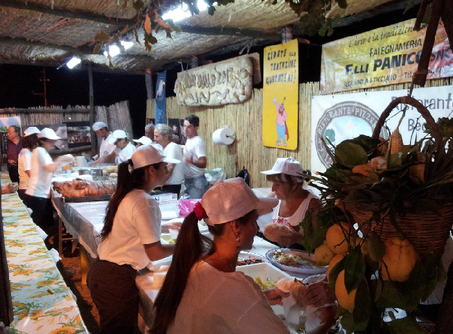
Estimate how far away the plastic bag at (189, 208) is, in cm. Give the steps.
Opposite edges: (178, 201), (198, 201)
Physical span: about 21.4 cm
Span in pixels = 198 - 178 = 20 px
Focal length: about 380 px
Depth = focal length * physical span / span in pixels = 380 * 21.4 / 20 = 406.6 cm
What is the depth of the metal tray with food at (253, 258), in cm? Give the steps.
Opposite edges: (237, 263), (266, 260)
Physical span: about 20.7 cm
Span in pixels = sqrt((266 - 237)^2 + (263 - 260)^2) = 29 px
Depth = focal length * physical span / span in pixels = 380 * 20.7 / 29 = 271.2 cm
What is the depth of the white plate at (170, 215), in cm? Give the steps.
Opposite edges: (161, 215), (178, 214)
Physical span: about 18.4 cm
Span in pixels = sqrt((178 - 161)^2 + (215 - 214)^2) = 17 px
Depth = focal length * physical span / span in pixels = 380 * 18.4 / 17 = 411.3 cm
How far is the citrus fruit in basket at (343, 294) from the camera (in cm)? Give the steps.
Opposite edges: (344, 270), (339, 305)
Physical span: about 9.4 cm
Span in pixels = sqrt((344 - 339)^2 + (305 - 270)^2) = 35 px
Depth = focal length * physical span / span in pixels = 380 * 9.4 / 35 = 102.1 cm
